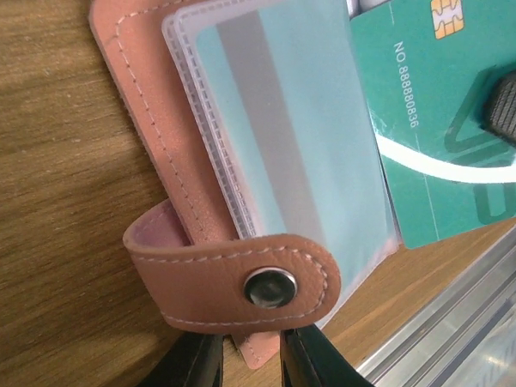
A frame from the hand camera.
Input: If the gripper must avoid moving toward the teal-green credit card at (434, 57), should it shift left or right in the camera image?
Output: left
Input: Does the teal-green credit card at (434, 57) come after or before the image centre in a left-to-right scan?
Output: after
